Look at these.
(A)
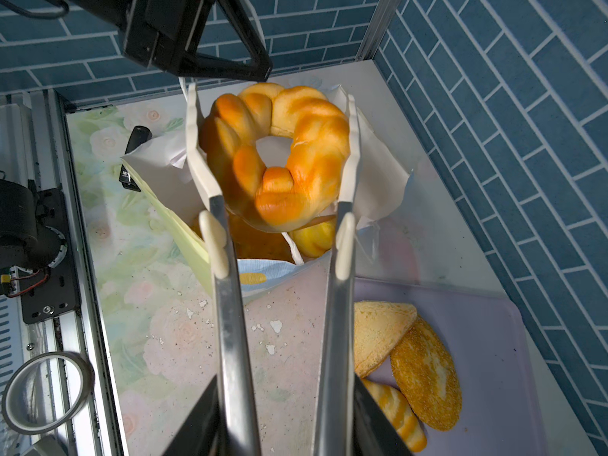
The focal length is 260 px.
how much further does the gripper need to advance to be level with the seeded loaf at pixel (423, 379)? Approx. 7.5 inches.
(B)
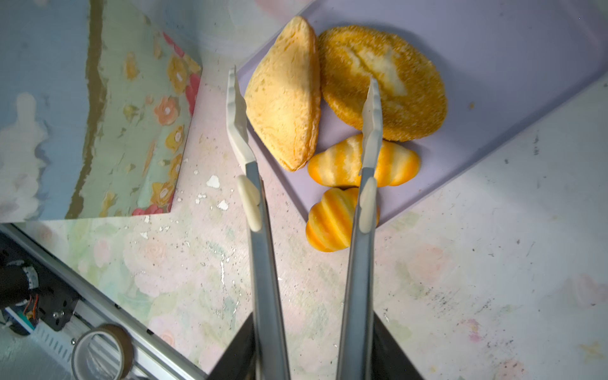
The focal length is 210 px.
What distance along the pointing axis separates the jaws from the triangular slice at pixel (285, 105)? Approx. 7.9 inches.
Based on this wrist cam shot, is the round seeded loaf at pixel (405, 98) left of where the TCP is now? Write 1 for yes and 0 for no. 0
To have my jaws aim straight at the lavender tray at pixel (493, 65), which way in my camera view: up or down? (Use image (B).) Up.
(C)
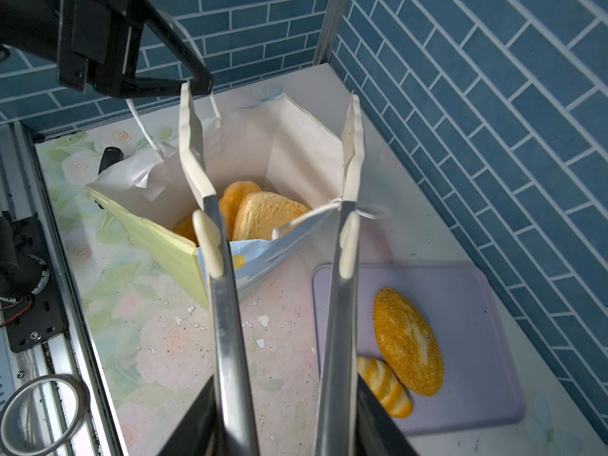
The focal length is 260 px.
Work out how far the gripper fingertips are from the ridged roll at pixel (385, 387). Approx. 15.4 inches.
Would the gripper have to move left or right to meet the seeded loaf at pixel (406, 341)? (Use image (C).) Right.
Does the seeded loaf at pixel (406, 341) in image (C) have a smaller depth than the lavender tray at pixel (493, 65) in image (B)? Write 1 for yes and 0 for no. 0
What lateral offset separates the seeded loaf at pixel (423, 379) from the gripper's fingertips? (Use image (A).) Right 8.5 inches.
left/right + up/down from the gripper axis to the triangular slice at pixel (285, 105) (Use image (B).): Left 0.9 inches, then up 2.6 inches.
